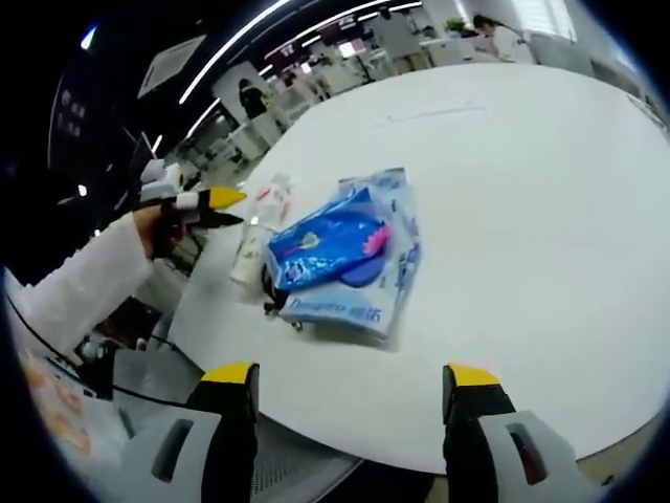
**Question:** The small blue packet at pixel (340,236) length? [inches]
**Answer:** 5.2 inches.

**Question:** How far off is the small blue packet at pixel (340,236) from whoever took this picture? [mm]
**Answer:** 239 millimeters.

